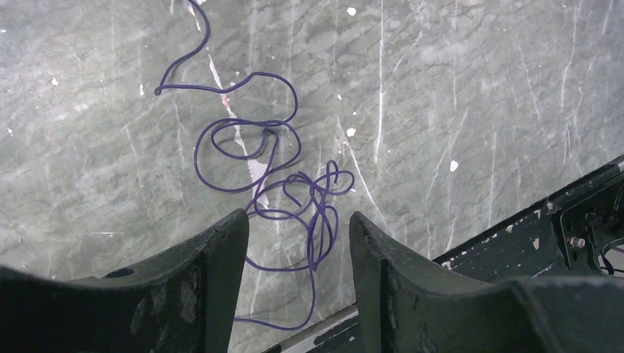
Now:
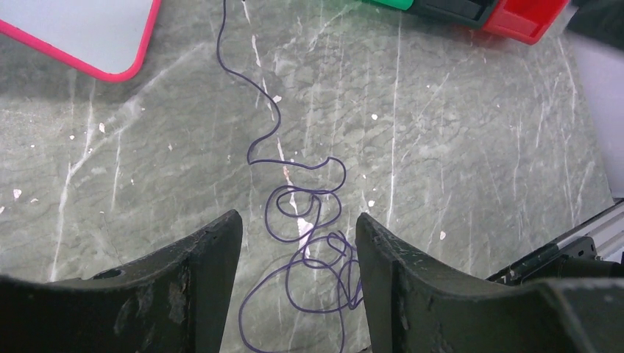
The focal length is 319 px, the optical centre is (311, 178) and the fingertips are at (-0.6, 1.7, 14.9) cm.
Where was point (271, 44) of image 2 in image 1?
out of view
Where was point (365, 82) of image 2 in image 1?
out of view
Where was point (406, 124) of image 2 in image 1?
[401, 18]
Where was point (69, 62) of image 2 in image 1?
out of view
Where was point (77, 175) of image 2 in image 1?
out of view
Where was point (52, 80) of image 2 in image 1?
out of view
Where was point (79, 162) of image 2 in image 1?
out of view
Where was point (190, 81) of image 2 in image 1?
out of view
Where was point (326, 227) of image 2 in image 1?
[288, 168]
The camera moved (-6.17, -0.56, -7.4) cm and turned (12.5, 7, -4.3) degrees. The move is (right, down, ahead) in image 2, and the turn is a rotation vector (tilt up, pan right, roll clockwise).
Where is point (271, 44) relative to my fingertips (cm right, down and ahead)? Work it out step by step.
Match in image 1: out of view, so can't triangulate
Estimated depth ≈ 30.4 cm
Right of the camera = (x - centre x) × depth / focal length = (271 - 311) × 30.4 / 319 = -3.8 cm
Down from the camera = (y - centre y) × depth / focal length = (44 - 178) × 30.4 / 319 = -12.8 cm
From the fingertips = (right, down, depth) - fingertips = (-3.8, -12.8, 30.4) - (-0.6, 1.7, 14.9) = (-3.2, -14.5, 15.5) cm
Would the fingertips close on that exact spot? no
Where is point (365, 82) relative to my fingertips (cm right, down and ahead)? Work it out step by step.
Match in image 1: out of view, so can't triangulate
Estimated depth ≈ 34.8 cm
Right of the camera = (x - centre x) × depth / focal length = (365 - 311) × 34.8 / 319 = 5.9 cm
Down from the camera = (y - centre y) × depth / focal length = (82 - 178) × 34.8 / 319 = -10.5 cm
From the fingertips = (right, down, depth) - fingertips = (5.9, -10.5, 34.8) - (-0.6, 1.7, 14.9) = (6.5, -12.2, 19.9) cm
Would the fingertips close on that exact spot? no
